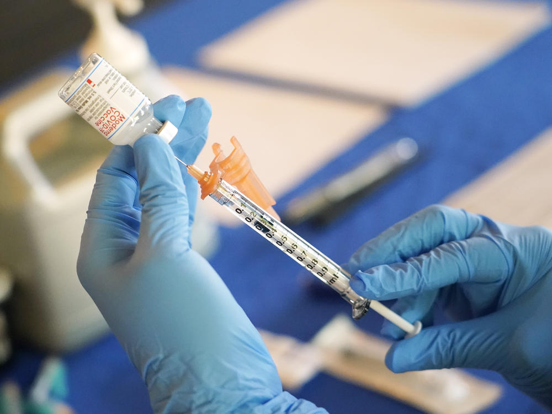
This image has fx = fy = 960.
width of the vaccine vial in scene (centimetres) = 2.3
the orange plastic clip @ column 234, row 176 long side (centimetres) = 4.0
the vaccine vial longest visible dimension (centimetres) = 4.6
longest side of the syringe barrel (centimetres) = 8.5
